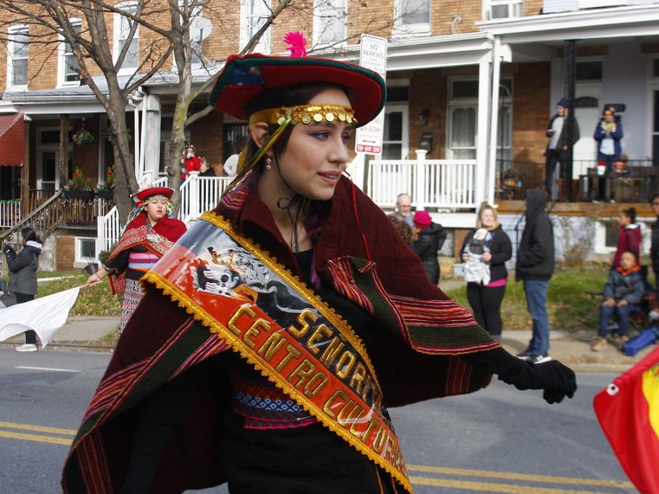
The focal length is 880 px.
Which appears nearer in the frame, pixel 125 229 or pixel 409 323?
pixel 409 323

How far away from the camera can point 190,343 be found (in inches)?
97.3

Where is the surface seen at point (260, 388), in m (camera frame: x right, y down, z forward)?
(-0.20, 0.41, 2.60)

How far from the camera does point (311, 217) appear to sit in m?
2.79

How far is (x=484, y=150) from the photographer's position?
58.4ft

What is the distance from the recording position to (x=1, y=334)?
18.4 ft

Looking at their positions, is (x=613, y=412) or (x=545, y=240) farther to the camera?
(x=545, y=240)

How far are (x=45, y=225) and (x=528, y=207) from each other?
18.1m

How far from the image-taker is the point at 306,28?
2019 centimetres

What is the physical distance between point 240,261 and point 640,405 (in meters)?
1.84

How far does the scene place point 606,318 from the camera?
35.9 feet

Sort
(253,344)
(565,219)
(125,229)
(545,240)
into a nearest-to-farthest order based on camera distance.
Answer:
(253,344)
(125,229)
(545,240)
(565,219)

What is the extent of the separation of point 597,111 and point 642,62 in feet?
4.37

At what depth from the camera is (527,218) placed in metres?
9.96

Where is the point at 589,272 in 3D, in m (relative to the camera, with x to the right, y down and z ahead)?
(4.51, 0.44, 15.17)

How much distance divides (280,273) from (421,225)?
847 cm

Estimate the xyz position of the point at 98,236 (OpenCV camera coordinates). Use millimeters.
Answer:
(-5649, -255, 21841)

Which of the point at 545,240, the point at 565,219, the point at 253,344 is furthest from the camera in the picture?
the point at 565,219

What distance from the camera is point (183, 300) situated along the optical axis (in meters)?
2.50

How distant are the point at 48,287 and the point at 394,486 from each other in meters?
17.0

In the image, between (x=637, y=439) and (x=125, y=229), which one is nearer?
(x=637, y=439)

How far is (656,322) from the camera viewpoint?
1083cm

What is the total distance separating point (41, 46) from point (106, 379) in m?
26.5
